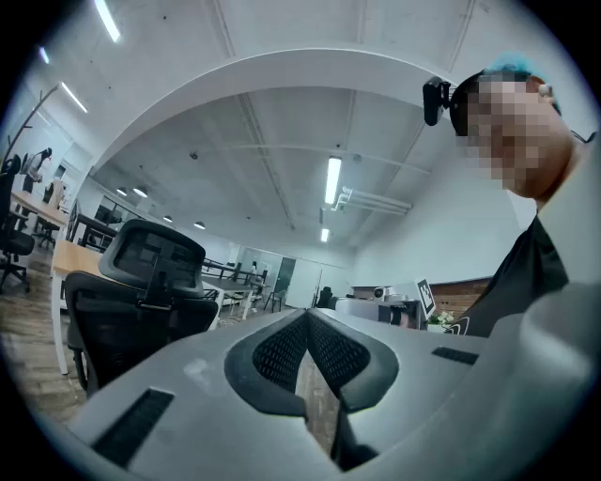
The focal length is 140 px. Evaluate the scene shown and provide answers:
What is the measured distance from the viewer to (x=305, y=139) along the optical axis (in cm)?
217.0

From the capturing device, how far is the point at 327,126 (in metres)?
1.84

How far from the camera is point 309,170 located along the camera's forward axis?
9.426ft

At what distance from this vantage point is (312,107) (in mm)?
1605

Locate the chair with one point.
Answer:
[142, 292]

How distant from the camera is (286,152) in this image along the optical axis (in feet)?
8.35

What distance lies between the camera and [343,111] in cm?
154.9

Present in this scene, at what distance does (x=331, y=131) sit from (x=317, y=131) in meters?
0.23

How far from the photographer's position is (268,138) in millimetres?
2288

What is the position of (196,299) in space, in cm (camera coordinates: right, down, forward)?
(-36.9, 20.8, 40.6)

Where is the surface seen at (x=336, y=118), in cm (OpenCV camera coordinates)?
(50.1, -178.8, 169.0)

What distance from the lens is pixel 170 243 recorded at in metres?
0.32
